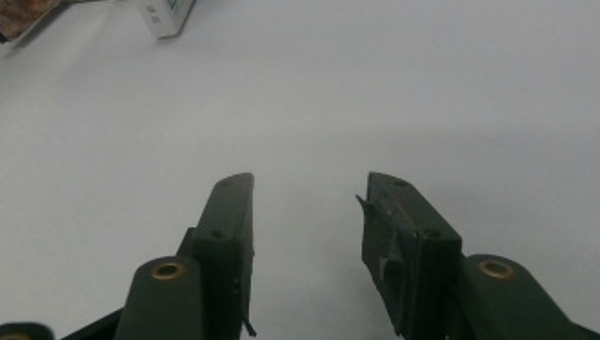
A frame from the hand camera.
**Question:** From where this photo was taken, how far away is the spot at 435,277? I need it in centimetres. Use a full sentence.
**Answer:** In camera coordinates, the spot at 435,277 has a depth of 7.2 centimetres.

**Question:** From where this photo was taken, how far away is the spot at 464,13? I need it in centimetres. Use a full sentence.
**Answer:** In camera coordinates, the spot at 464,13 has a depth of 18.6 centimetres.

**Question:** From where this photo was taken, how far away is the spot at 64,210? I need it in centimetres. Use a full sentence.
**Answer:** In camera coordinates, the spot at 64,210 has a depth of 16.9 centimetres.

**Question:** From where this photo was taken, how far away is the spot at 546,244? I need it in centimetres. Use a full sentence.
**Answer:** In camera coordinates, the spot at 546,244 has a depth of 11.9 centimetres.

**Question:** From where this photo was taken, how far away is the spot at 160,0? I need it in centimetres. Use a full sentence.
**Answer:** In camera coordinates, the spot at 160,0 has a depth of 20.8 centimetres.

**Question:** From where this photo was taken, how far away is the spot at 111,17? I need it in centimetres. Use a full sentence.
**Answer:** In camera coordinates, the spot at 111,17 has a depth of 26.6 centimetres.

